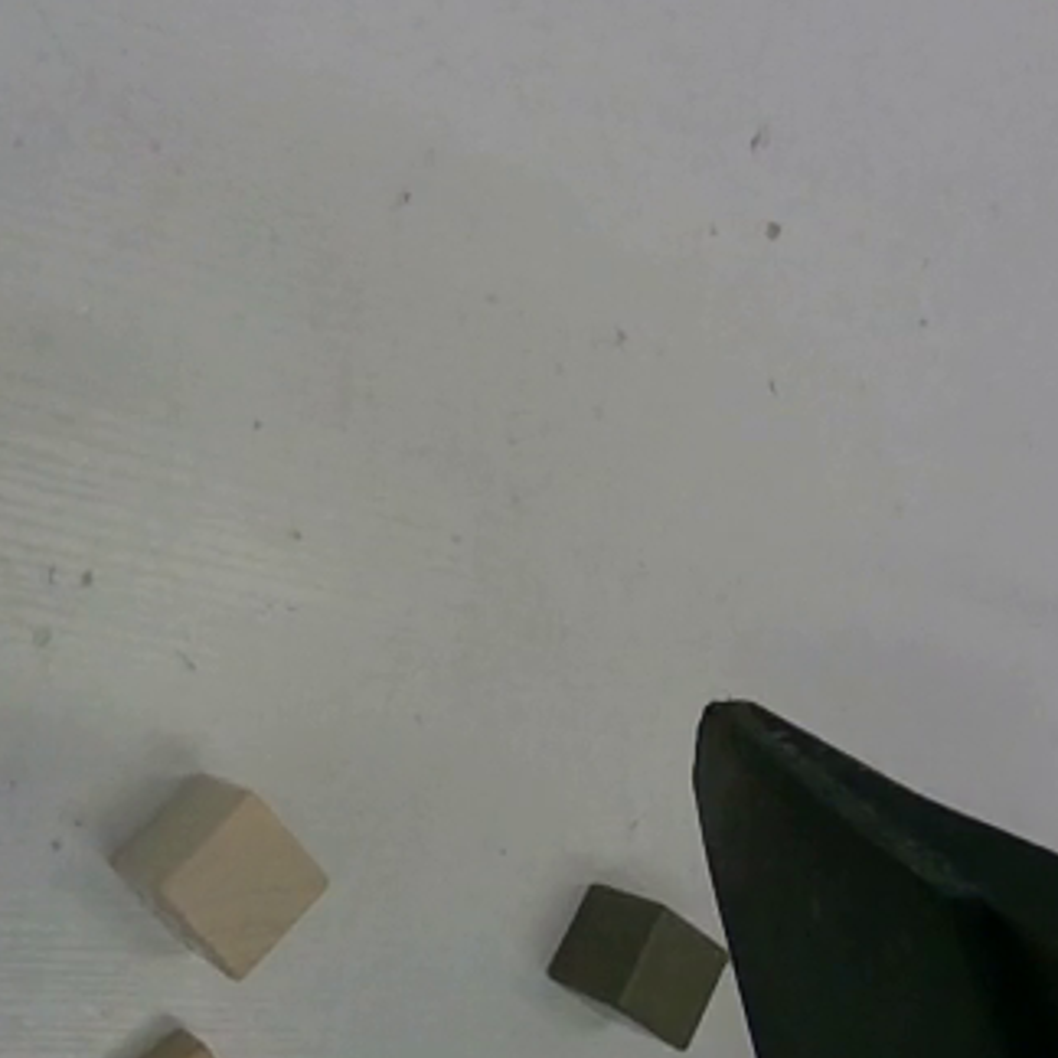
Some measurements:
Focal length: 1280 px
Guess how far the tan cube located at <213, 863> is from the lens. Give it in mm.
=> 266 mm
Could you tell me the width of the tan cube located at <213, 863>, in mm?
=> 39 mm
